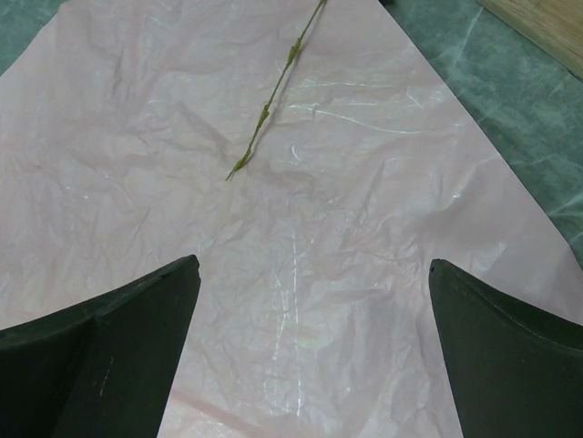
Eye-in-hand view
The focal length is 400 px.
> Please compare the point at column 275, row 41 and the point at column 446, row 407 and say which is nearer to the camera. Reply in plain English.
Looking at the point at column 275, row 41 and the point at column 446, row 407, the camera sits closer to the point at column 446, row 407.
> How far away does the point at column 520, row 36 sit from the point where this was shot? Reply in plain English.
From where the picture was taken, the point at column 520, row 36 is about 250 mm away.
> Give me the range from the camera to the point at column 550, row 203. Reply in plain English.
Measured from the camera, the point at column 550, row 203 is 241 mm away.
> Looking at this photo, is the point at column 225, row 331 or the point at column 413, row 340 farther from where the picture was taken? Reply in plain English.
Comparing how far the point at column 225, row 331 and the point at column 413, row 340 are from the camera, the farther is the point at column 225, row 331.
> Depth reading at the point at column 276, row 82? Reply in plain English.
The distance from the camera to the point at column 276, row 82 is 317 mm.
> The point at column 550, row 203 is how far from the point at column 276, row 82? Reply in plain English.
Going straight from the point at column 276, row 82 to the point at column 550, row 203 covers 219 mm.
